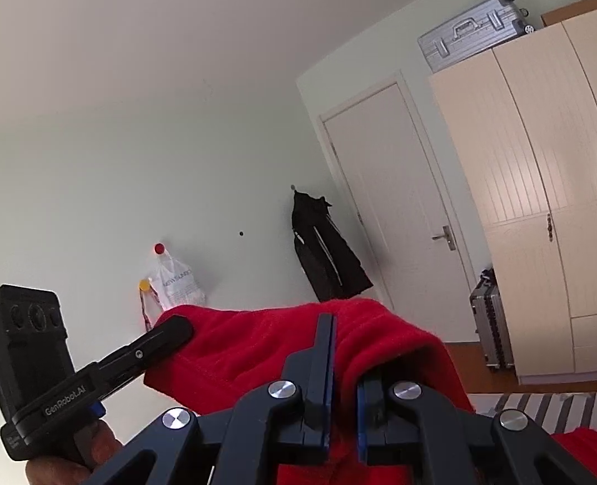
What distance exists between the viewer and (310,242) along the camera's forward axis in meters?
2.458

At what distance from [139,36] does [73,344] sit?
1.588 metres

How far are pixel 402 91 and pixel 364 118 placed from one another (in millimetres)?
395

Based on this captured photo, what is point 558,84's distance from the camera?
42.54 inches

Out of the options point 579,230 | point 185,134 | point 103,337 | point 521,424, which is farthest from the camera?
point 185,134

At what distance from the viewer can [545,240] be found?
1.368m

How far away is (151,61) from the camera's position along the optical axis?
1.663m

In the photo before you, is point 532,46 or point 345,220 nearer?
point 532,46

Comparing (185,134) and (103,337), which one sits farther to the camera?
(185,134)

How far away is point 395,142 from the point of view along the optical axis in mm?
2390

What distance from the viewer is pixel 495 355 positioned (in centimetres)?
188.4

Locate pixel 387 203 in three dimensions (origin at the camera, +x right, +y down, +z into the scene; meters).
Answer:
(0.692, -0.306, 2.614)

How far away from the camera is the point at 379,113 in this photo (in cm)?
240.2

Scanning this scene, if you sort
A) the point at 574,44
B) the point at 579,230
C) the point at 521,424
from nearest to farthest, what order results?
1. the point at 521,424
2. the point at 574,44
3. the point at 579,230

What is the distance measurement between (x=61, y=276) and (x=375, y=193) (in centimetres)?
227.7

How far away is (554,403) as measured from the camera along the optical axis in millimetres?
963

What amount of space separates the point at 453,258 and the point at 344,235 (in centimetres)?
89.6

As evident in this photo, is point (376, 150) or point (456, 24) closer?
point (456, 24)

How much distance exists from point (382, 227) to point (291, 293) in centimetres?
92.1

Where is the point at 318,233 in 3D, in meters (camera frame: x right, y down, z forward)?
(0.146, -0.062, 2.510)

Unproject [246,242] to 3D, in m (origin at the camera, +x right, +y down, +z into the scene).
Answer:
(-0.345, -0.001, 2.256)

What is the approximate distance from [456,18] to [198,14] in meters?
1.332

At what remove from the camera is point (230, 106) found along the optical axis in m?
2.340
